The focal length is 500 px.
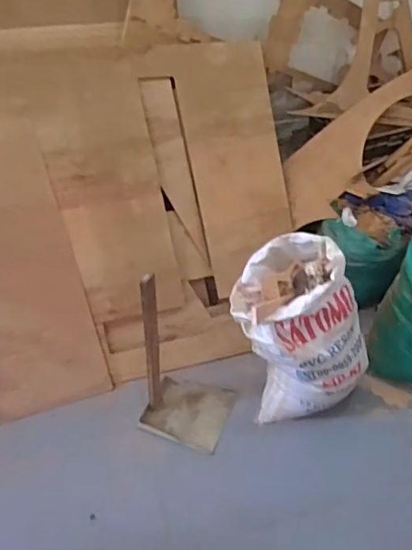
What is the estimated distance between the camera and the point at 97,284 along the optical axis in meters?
1.99

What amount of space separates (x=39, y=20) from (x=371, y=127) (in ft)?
4.38

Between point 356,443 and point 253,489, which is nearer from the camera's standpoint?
point 253,489

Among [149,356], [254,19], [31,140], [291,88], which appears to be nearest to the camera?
[149,356]

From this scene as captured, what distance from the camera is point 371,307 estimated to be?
6.488 ft

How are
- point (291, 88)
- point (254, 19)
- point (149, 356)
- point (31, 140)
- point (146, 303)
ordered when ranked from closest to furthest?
point (146, 303) → point (149, 356) → point (31, 140) → point (254, 19) → point (291, 88)

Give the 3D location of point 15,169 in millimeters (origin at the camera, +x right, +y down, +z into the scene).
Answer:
(-657, -348, 1996)

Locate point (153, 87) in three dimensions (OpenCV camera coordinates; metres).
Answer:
(-0.174, -0.687, 2.066)

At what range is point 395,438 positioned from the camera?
1763 millimetres

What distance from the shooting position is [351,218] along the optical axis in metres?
1.97

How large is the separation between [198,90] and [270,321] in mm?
1066

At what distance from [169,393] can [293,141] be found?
1498 mm

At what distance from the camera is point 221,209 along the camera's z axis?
2.08m

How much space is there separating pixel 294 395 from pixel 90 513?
2.518 feet

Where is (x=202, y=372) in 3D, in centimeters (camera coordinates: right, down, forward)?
(-0.3, 40.2, 194.9)

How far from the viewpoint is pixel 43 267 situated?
2.04 m

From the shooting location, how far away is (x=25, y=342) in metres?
2.03

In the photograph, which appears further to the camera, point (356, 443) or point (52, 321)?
point (52, 321)

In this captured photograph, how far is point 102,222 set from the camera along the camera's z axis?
2.02m

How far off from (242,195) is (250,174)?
3.59 inches

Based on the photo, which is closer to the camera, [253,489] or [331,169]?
[253,489]

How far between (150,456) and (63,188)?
1038mm

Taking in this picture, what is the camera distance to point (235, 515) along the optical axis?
4.860ft
